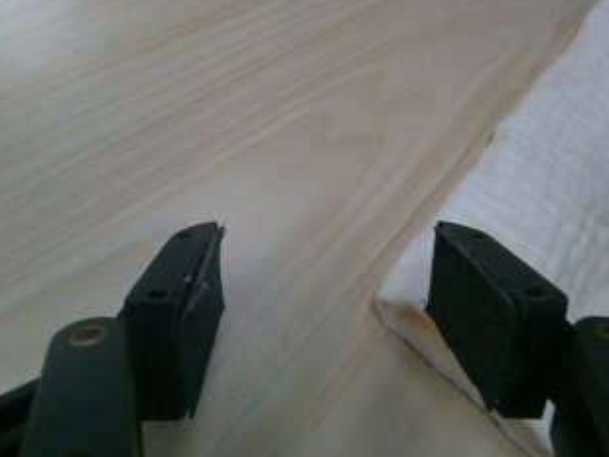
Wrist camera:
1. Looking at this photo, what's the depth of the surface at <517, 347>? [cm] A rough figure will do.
7
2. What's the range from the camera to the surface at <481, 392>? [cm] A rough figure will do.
8
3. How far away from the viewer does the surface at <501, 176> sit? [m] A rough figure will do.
0.17
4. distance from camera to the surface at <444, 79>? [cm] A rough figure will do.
20
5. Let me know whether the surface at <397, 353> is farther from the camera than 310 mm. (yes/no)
no
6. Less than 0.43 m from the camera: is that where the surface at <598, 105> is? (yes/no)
yes
